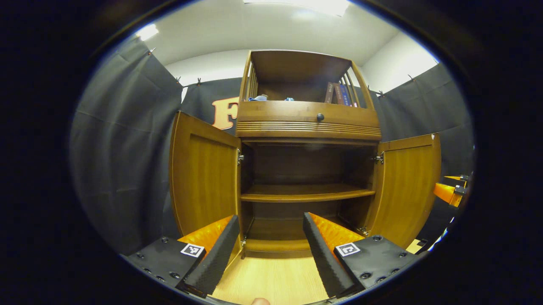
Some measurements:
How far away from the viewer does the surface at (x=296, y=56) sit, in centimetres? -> 54.3 centimetres.
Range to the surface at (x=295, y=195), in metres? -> 0.464 metres.
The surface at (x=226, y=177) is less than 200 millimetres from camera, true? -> Nope.
